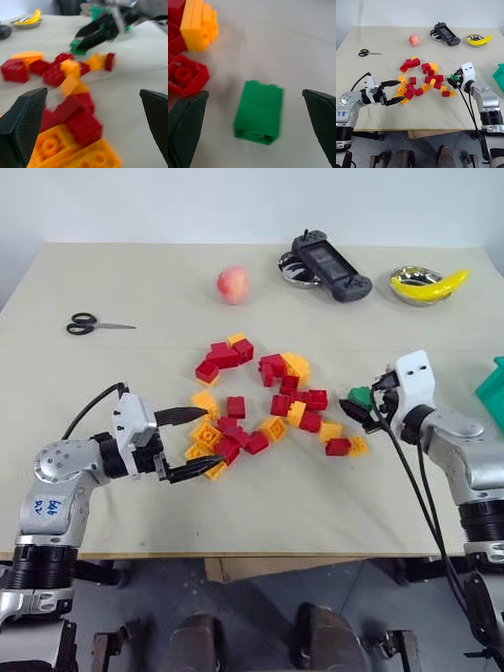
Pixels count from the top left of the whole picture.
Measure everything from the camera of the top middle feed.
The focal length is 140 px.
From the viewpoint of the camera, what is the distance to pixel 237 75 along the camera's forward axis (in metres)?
0.159

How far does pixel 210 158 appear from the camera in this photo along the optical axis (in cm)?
10.7

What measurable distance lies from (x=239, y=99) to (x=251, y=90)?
0.94 inches

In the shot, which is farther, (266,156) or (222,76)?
(222,76)

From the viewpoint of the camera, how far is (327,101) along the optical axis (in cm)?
7.5

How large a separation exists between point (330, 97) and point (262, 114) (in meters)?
0.051

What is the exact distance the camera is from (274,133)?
103 mm

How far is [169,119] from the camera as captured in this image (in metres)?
0.061

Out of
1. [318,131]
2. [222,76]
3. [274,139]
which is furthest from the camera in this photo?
[222,76]

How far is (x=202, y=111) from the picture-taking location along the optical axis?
3.54 inches

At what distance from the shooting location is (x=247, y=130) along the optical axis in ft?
0.340

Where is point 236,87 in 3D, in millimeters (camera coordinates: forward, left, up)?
(150, 17, -4)

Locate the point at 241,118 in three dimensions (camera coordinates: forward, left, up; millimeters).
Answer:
(107, 8, -27)

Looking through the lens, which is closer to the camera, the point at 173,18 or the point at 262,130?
the point at 262,130

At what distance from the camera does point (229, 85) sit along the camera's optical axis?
15.0 centimetres

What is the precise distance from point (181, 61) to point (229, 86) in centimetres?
5.4

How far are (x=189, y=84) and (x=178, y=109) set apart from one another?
60mm
